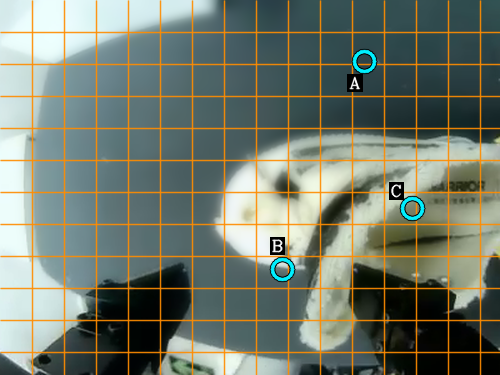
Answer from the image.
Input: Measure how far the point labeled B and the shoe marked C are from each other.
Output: 4.8 inches.
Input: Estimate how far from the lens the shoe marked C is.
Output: 6.6 inches.
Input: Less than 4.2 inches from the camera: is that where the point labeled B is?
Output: No.
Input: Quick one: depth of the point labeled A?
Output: 7.7 inches.
